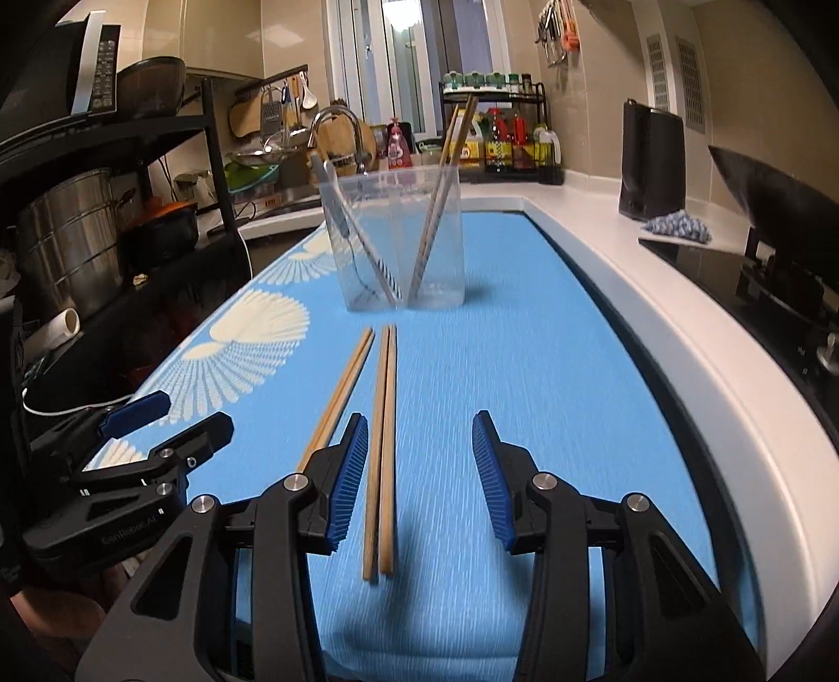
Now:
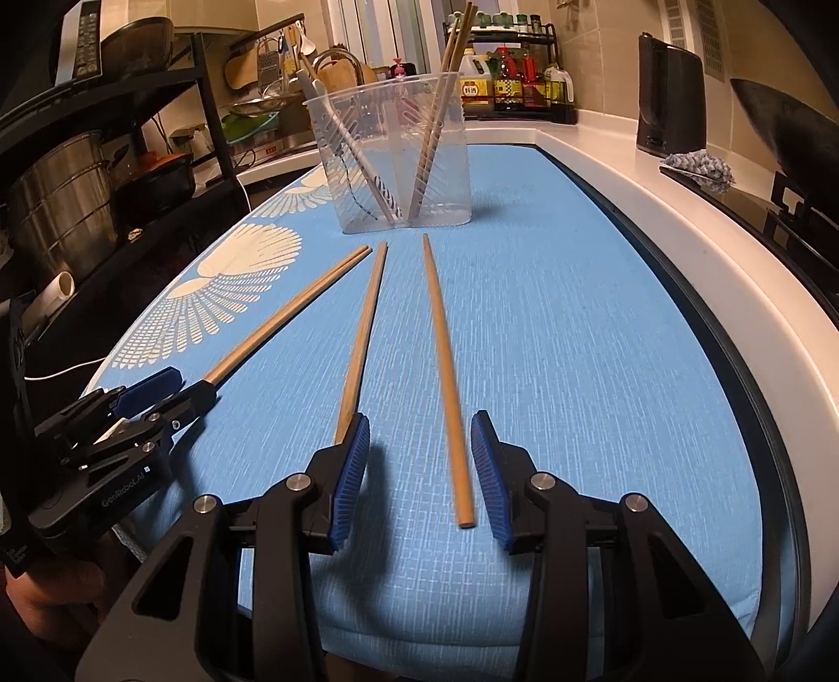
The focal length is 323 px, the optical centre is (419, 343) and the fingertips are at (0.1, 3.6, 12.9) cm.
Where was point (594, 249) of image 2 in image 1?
[574, 333]
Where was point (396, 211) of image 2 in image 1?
[397, 293]
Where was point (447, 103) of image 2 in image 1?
[446, 195]
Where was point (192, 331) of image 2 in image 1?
[212, 397]
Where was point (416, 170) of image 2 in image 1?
[416, 256]
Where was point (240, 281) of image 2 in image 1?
[254, 351]
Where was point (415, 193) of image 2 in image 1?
[414, 278]
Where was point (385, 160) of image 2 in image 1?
[386, 233]
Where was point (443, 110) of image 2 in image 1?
[442, 202]
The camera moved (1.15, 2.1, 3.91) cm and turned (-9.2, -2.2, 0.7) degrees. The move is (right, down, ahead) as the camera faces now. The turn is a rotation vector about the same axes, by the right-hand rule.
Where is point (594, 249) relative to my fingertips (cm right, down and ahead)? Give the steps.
In image 1: (574, 333)
Lens distortion: too large to triangulate
Estimated depth ≈ 23.6 cm
Right of the camera ≈ 14.9 cm
Down from the camera ≈ -7.9 cm
From the fingertips = (right, down, depth) - fingertips = (14.9, -7.9, 23.6) - (0.1, 3.6, 12.9) = (14.8, -11.5, 10.7) cm
Is that point where the fingertips would close? no
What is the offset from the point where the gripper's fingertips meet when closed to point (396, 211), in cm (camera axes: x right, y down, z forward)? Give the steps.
In image 1: (397, 293)
Lens distortion: too large to triangulate
Estimated depth ≈ 30.1 cm
Right of the camera ≈ -2.2 cm
Down from the camera ≈ -13.1 cm
From the fingertips = (right, down, depth) - fingertips = (-2.2, -13.1, 30.1) - (0.1, 3.6, 12.9) = (-2.3, -16.7, 17.2) cm
Is that point where the fingertips would close? no
